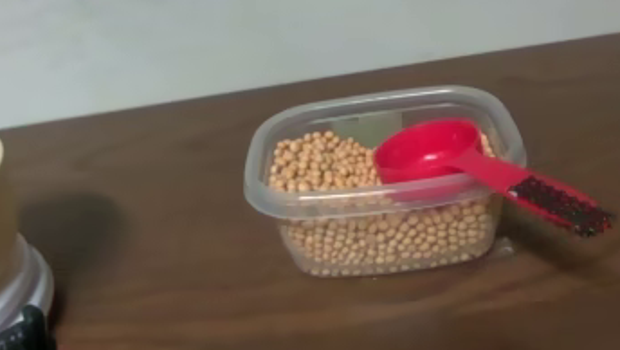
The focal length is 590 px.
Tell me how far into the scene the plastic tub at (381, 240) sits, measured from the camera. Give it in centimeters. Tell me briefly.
32.7 centimeters, roughly.

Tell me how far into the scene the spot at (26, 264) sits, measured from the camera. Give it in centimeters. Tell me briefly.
35.9 centimeters, roughly.

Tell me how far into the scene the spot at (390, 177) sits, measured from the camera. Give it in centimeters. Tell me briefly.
33.5 centimeters, roughly.

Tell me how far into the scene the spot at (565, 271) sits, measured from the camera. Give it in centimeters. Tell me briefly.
32.5 centimeters, roughly.

